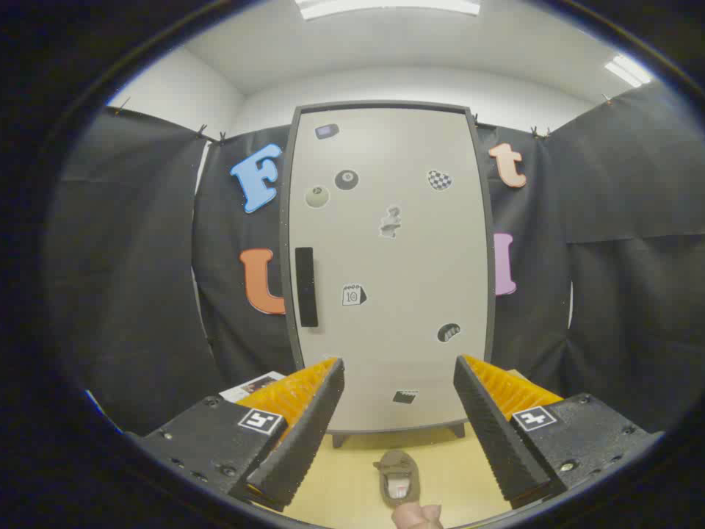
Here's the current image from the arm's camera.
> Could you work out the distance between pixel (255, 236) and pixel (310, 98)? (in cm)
I get 113.4 cm.
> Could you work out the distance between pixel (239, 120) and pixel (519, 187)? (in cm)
I get 190.1 cm.
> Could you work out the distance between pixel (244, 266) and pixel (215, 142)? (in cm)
I get 99.6 cm.
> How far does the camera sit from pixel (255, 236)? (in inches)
That's 43.1 in.
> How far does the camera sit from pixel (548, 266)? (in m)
I'd estimate 0.833 m.
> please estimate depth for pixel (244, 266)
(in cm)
Close to 109.7 cm.
